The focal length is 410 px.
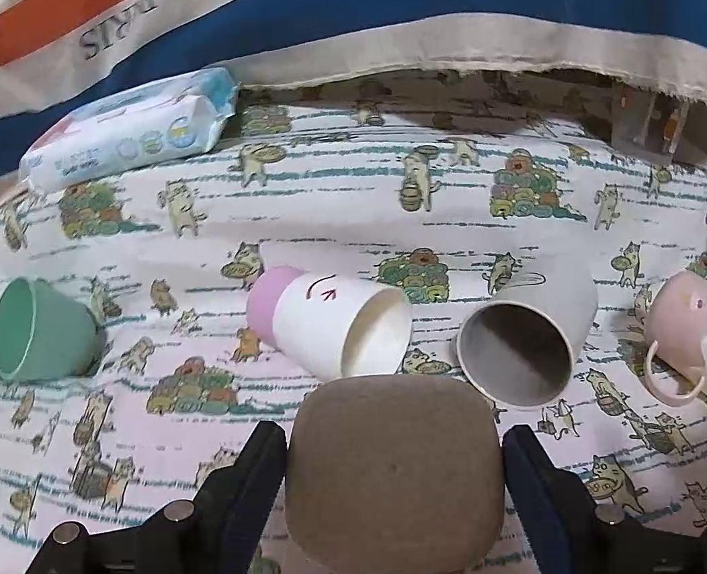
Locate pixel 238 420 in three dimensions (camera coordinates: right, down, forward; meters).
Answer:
(-0.082, 0.092, 0.271)

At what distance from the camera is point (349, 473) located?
0.100 meters

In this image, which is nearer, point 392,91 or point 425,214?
point 425,214

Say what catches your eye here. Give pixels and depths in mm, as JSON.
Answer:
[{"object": "wipes pack", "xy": [130, 132], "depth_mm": 291}, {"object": "green cup", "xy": [40, 328], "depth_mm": 278}, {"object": "grey cup", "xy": [522, 337], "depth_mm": 319}, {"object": "white-and-pink cup", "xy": [335, 322], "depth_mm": 253}, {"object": "brown-grey cup", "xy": [394, 480], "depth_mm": 97}, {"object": "pink mug", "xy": [697, 337], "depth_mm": 239}]

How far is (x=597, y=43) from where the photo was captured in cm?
29.7

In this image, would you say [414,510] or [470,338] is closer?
[414,510]

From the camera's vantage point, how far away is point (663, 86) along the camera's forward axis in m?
0.254

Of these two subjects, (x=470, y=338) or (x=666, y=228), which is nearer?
(x=470, y=338)

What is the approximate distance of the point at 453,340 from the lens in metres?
0.340

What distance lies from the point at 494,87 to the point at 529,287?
319mm

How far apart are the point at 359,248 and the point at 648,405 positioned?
10.99 inches

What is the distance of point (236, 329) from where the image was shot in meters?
0.356

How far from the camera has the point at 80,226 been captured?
32.4 cm

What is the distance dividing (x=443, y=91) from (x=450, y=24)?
0.185 m

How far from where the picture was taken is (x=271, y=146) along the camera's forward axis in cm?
32.4

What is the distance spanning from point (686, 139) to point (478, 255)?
0.353 metres

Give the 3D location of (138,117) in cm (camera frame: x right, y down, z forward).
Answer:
(-18.0, -14.3, 29.0)

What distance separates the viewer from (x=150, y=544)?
0.195 ft
